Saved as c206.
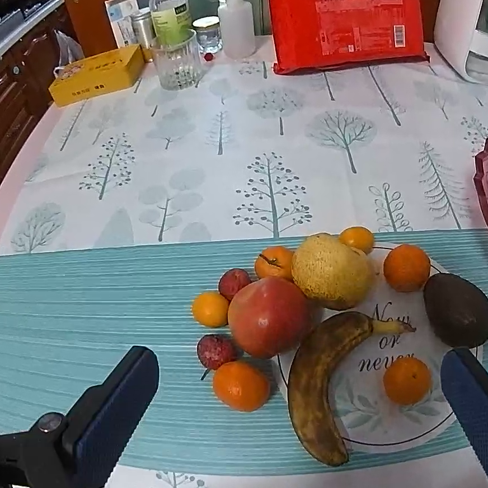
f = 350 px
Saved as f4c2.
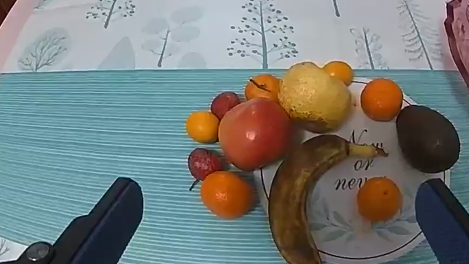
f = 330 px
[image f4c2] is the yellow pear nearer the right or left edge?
right
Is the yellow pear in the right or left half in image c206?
right
